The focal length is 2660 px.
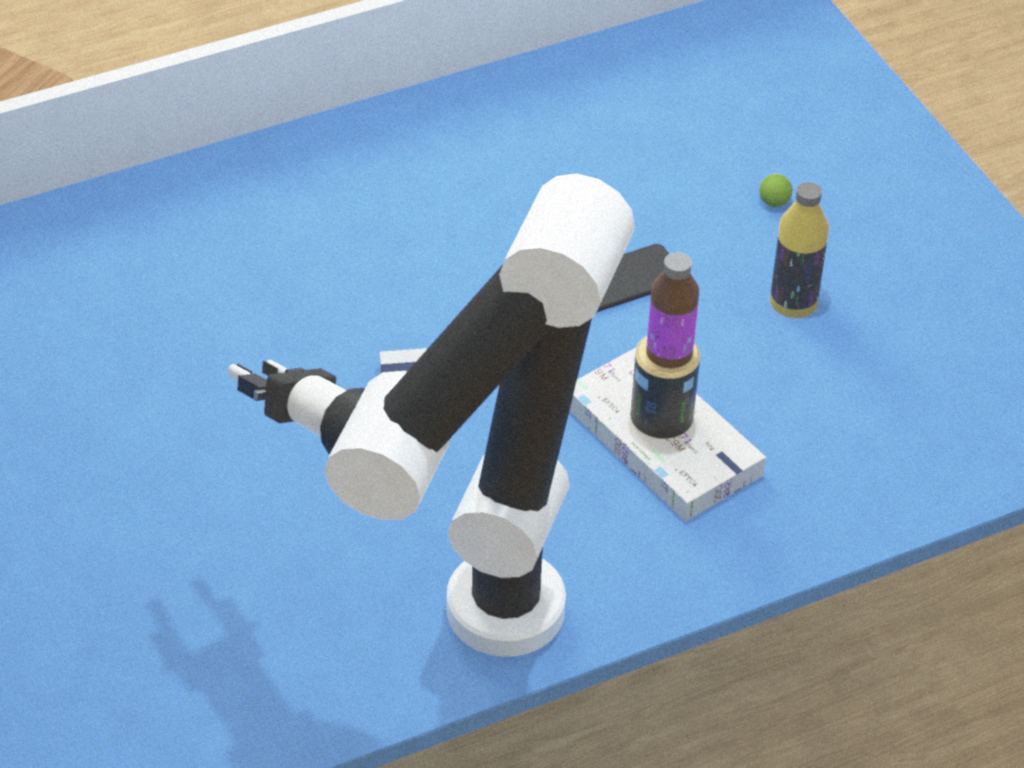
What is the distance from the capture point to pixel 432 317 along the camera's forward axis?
3241 mm

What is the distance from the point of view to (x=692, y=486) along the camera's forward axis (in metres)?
3.02

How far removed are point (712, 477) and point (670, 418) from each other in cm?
8.2

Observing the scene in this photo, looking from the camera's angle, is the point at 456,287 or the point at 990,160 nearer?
the point at 456,287

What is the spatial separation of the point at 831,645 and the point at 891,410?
668 mm

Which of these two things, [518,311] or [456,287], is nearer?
[518,311]

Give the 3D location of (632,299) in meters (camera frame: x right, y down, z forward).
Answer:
(0.148, -0.104, 3.265)

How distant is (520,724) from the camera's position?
3.62 metres

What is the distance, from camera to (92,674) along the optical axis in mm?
2858

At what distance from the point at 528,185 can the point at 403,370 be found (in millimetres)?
388

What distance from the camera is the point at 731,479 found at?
3033 millimetres

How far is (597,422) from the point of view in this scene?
10.150 feet

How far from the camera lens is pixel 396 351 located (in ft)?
10.37

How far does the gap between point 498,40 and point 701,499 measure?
83.0 centimetres

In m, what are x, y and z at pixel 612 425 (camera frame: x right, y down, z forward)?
(0.116, 0.048, 3.081)

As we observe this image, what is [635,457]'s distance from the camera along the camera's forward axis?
120.28 inches

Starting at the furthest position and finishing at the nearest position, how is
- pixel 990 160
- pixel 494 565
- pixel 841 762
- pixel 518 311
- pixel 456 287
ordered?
1. pixel 990 160
2. pixel 841 762
3. pixel 456 287
4. pixel 494 565
5. pixel 518 311
